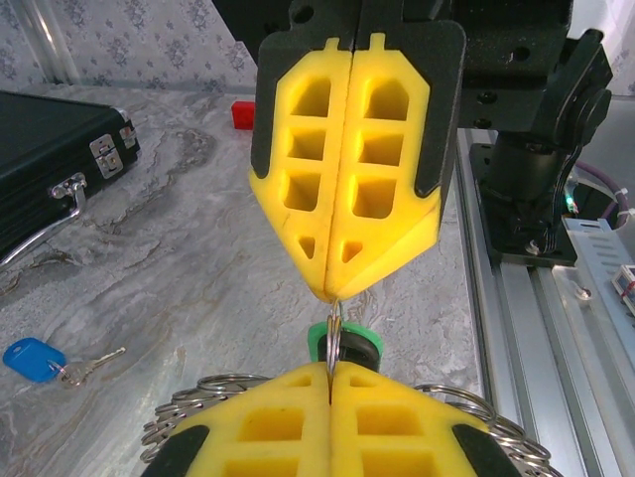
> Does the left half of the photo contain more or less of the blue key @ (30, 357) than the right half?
more
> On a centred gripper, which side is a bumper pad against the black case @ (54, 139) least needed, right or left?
right
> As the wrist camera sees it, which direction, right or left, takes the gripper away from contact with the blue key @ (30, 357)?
right
